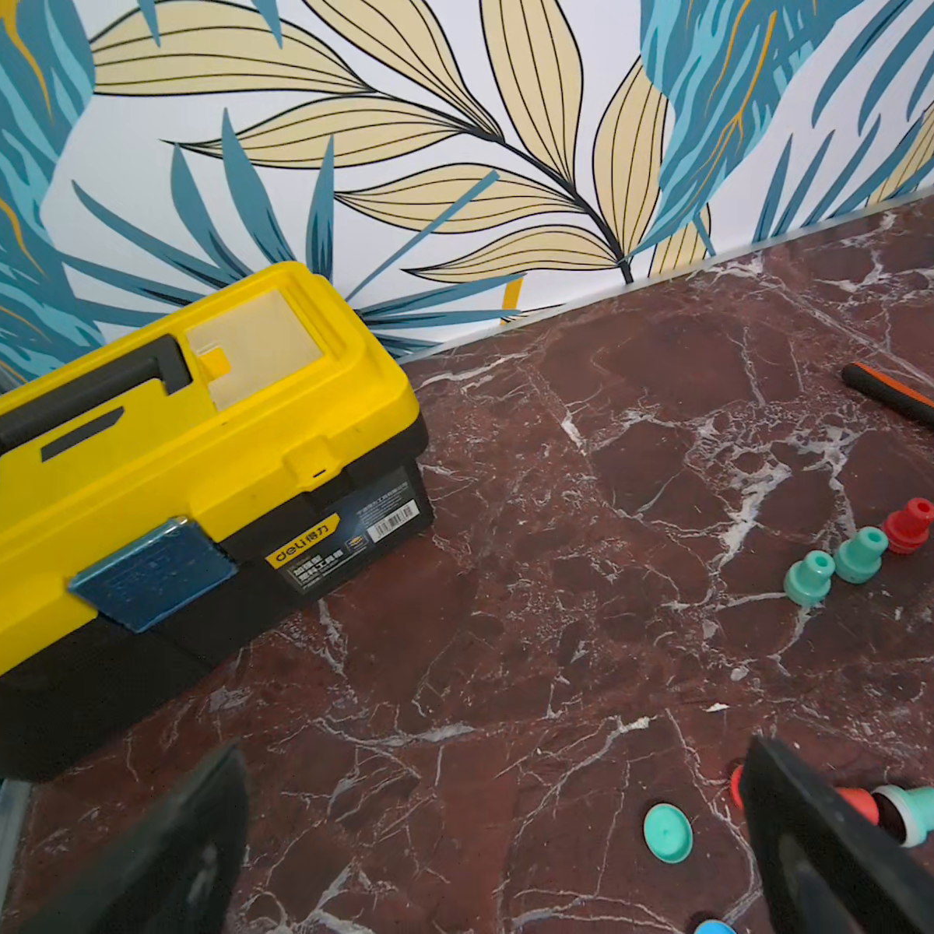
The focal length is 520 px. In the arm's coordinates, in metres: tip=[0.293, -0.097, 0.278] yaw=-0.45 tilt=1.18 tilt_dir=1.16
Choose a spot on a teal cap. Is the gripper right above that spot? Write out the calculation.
Teal cap: at (668, 831)
Where the gripper would land: (542, 884)
Gap right in the image ≈ 0.075 m
Gap up in the image ≈ 0.023 m
Image right, in the arm's axes = (cos(yaw), sin(yaw)) = (cos(-0.45), sin(-0.45)) = (0.900, -0.435)
Image up, in the arm's axes = (-sin(yaw), cos(yaw)) = (0.435, 0.900)
Move = gap right × image right + gap up × image up = 0.075 × (0.900, -0.435) + 0.023 × (0.435, 0.900) = (0.078, -0.012) m
New position = tip + move = (0.293, -0.097) + (0.078, -0.012) = (0.371, -0.109) m
Distance to move = √(0.078² + (-0.012)²) = 0.079 m
Lined up (within 0.02 m)? 0.079 ≥ 0.02, so no
